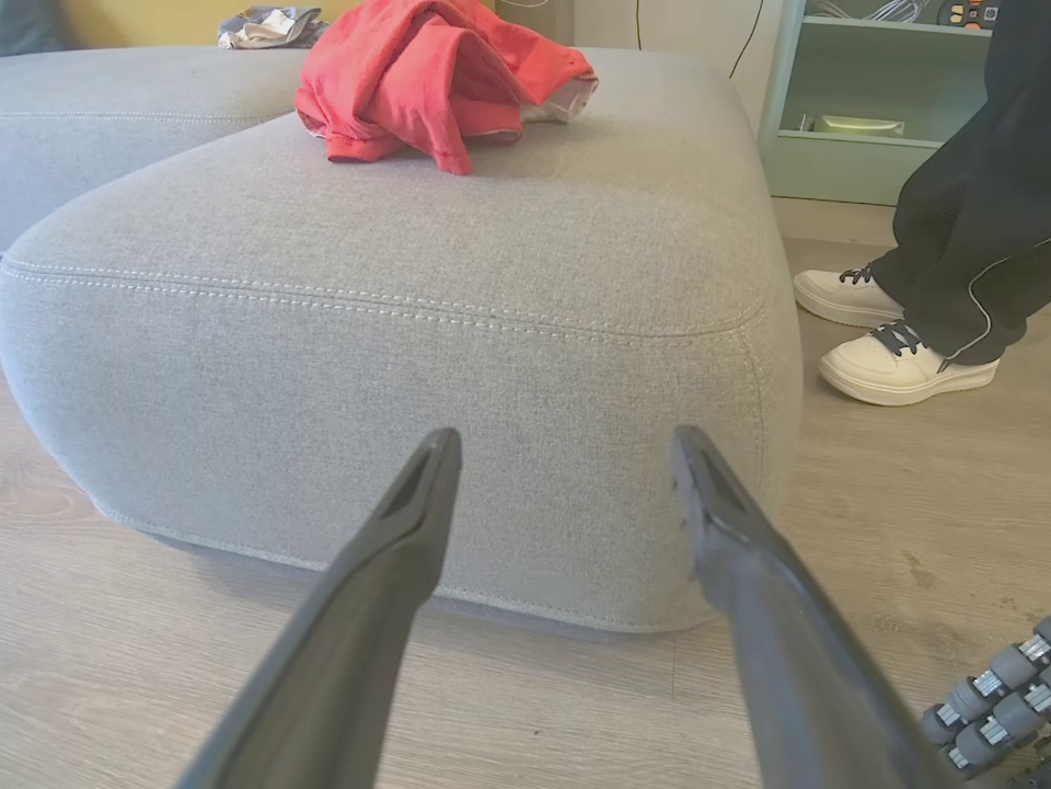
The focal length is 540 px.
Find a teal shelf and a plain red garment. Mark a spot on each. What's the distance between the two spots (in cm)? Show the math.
Teal shelf: pixel (849, 110), depth ≈ 151.9 cm
Plain red garment: pixel (431, 76), depth ≈ 31.1 cm
Gap across the image ≈ 104.4 cm
Depth gap = 151.9 − 31.1 = 120.8 cm
Distance = √(gap across the image² + depth gap²) = √(104.4² + 120.8²) = 159.7 cm
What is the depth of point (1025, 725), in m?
0.286
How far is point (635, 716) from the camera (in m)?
0.431
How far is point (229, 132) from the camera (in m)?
0.686
